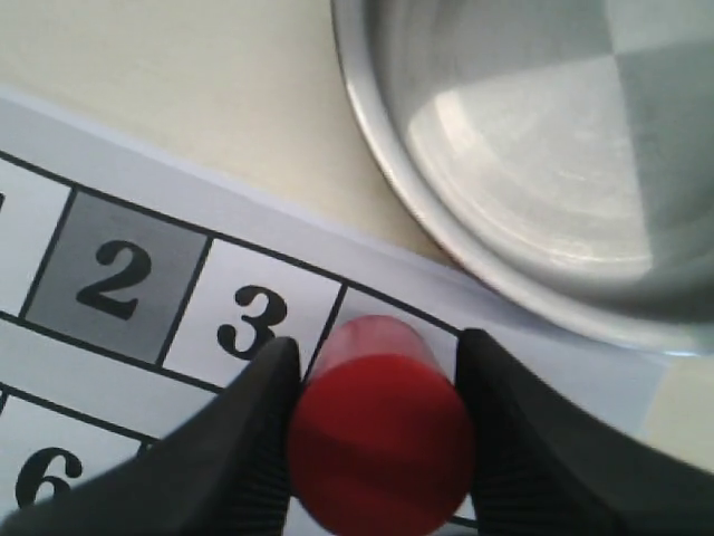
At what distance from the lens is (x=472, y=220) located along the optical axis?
176mm

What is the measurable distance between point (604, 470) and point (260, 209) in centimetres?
13.3

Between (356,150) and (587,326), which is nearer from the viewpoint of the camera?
(587,326)

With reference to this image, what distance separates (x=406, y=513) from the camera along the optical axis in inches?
3.60

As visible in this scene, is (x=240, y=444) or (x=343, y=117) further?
(x=343, y=117)

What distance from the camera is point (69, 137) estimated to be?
0.583 ft

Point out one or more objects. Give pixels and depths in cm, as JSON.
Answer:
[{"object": "board", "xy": [144, 190], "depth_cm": 17.7}]

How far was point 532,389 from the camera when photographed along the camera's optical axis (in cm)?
8.8

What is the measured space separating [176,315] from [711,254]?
170 millimetres

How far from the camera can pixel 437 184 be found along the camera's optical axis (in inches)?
6.94

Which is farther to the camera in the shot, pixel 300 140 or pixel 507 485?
pixel 300 140

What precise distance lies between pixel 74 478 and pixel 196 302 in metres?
0.066

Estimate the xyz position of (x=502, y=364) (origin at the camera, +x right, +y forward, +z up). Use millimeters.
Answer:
(26, 97, -21)

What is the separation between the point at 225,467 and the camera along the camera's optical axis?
6.6cm

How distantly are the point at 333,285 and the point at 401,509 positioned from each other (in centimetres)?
9.1

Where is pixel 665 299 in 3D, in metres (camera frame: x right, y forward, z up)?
(0.093, 0.167, -0.016)

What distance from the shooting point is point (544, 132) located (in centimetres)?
17.8

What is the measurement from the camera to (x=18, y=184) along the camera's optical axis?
177mm
